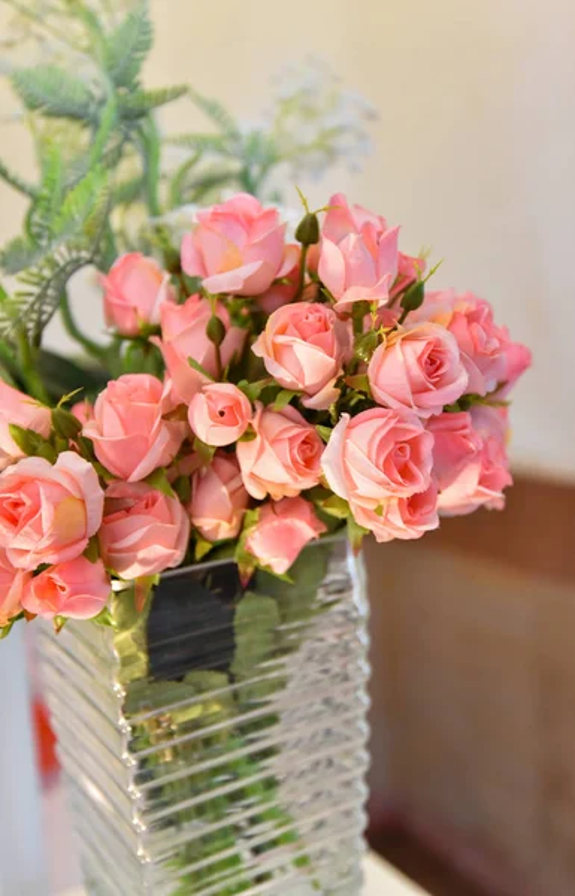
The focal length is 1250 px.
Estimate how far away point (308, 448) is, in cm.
44.1
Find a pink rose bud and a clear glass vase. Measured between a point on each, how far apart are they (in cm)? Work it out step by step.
Pink rose bud: at (357, 256), depth ≈ 44.1 cm
Clear glass vase: at (220, 732), depth ≈ 50.9 cm
Difference across the image ≈ 19.0 cm
Depth difference = 50.9 − 44.1 = 6.8 cm
Total distance = √(difference across the image² + depth difference²) = √(19.0² + 6.8²) = 20.2 cm
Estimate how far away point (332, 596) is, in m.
0.529
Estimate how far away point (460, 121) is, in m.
0.715
